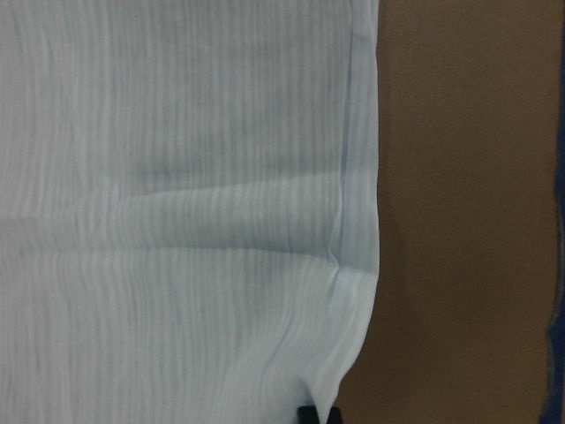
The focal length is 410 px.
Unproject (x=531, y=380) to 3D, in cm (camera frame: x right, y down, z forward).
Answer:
(11.3, 7.7, 18.4)

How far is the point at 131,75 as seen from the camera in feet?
0.670

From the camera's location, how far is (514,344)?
185 mm

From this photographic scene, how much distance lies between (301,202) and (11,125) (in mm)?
155

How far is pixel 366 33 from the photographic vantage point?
19.2cm

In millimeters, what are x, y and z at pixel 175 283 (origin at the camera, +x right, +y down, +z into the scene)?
(-53, 36, 200)

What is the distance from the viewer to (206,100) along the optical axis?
20.0cm

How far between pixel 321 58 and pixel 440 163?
7.5cm

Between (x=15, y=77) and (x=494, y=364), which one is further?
(x=15, y=77)

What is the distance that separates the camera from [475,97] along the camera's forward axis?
0.188m

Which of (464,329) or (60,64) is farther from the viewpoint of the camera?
(60,64)

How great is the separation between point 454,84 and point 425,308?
10.5cm

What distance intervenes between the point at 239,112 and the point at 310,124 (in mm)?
35

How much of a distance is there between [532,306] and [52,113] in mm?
250

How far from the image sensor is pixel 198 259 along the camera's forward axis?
0.199 meters

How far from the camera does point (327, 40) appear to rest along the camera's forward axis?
19.4cm

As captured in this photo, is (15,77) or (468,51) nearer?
(468,51)

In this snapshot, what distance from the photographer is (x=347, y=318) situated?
18.7cm

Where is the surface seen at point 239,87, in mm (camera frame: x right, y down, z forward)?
(-21, -60, 198)

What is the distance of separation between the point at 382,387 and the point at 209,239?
107mm

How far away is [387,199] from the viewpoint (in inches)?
7.53
